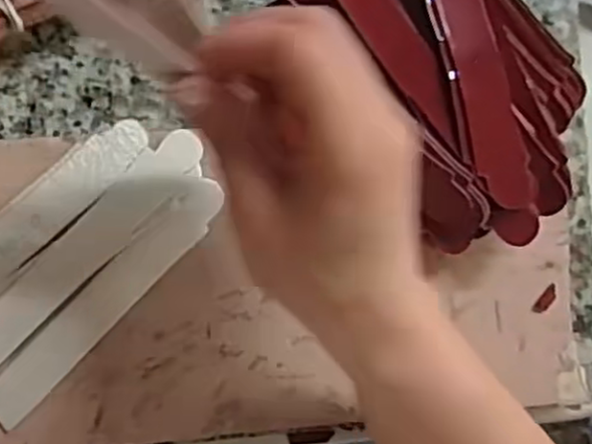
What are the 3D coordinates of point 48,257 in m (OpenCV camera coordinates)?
(-0.116, 0.017, 0.315)

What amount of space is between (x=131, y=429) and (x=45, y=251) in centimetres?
9.6

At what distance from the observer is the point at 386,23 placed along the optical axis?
0.339 meters

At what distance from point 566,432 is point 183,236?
1.068 m

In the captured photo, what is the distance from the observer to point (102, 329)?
0.325 meters

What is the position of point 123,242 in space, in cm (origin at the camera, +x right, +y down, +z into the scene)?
(-8.3, 1.0, 32.6)

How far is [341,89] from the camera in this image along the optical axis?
0.768ft

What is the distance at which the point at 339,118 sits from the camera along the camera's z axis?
0.753 feet

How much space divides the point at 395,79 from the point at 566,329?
16.2 cm

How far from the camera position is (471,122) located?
0.347m

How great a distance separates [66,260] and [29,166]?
4.8 cm

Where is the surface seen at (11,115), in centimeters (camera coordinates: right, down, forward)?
(-13.5, -5.1, 31.5)

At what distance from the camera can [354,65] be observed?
0.245 meters

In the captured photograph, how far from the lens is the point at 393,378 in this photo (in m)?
0.264

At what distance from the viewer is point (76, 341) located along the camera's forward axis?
1.051ft

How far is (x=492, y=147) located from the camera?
0.348m

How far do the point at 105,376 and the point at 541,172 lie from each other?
0.227 metres
